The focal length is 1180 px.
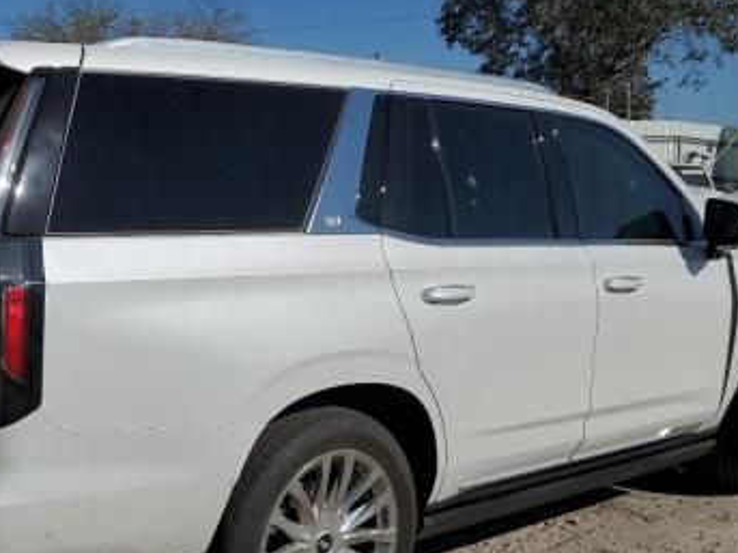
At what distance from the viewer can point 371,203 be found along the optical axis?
3850 mm

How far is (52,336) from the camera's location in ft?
9.57

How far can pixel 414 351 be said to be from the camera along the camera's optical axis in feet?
12.7

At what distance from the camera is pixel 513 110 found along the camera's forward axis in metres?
4.61

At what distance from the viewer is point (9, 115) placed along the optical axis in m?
3.07

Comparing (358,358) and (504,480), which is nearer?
(358,358)

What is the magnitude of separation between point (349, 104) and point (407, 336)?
78 cm

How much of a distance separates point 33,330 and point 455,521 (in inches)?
76.6

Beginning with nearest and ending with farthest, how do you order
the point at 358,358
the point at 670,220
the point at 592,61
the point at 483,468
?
the point at 358,358 < the point at 483,468 < the point at 670,220 < the point at 592,61

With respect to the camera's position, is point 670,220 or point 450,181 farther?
point 670,220

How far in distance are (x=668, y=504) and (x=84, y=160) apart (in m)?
3.92

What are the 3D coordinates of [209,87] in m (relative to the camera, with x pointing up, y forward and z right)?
(0.56, 3.51, -0.47)

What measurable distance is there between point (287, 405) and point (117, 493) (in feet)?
2.00

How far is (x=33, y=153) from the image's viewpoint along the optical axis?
9.93ft

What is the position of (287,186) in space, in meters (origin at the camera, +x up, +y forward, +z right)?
(0.28, 3.62, -0.25)

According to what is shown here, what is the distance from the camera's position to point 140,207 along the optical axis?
321cm

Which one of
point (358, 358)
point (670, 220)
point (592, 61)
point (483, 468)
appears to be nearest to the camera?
point (358, 358)

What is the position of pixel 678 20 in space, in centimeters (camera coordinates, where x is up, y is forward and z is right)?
(709, 3403, 858)

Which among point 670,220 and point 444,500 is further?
point 670,220

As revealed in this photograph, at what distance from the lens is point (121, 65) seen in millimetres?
3286

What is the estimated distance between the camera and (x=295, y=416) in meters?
3.54

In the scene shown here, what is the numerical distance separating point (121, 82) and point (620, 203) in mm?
2502

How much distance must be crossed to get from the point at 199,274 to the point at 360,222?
2.37 feet
